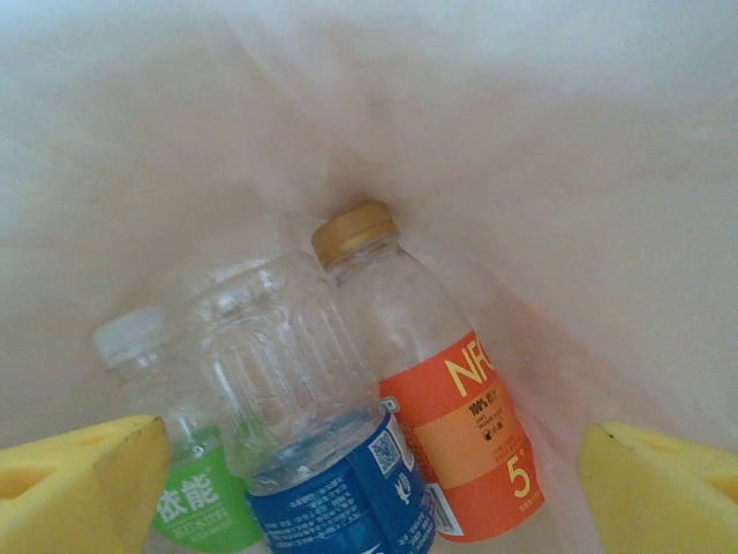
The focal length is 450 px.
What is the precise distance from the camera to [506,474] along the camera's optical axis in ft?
0.620

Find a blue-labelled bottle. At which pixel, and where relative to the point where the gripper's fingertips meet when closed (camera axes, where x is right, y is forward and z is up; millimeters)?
(329, 486), offset (-15, 67, -41)

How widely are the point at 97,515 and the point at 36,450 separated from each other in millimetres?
15

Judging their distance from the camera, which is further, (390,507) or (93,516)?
(390,507)

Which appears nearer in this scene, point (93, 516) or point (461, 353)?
point (93, 516)

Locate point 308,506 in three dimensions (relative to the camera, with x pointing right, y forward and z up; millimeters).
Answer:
(-21, 161, -82)

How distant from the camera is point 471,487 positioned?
0.188m

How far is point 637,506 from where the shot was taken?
75 millimetres

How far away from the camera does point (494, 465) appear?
0.189 metres

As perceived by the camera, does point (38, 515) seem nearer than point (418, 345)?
Yes

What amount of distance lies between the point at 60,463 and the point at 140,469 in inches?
0.64

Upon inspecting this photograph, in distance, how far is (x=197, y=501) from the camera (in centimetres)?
18.7

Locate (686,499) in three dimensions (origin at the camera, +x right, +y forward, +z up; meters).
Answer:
(0.046, 0.064, -0.032)

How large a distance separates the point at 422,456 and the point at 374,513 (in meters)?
0.040

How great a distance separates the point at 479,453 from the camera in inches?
7.45

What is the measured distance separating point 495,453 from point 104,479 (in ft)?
0.515

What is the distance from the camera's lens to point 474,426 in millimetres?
191

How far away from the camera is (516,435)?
0.197 m
